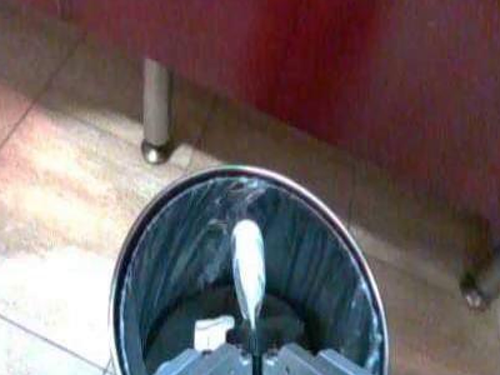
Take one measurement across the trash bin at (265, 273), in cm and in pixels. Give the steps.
Real size ≈ 21.4 cm
Edges: (113, 275), (368, 272)
Size in the image = √((368 - 113)² + (275 - 272)²) = 255 px
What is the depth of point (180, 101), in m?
0.82
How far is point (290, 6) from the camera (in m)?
0.47
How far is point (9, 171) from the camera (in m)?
0.69
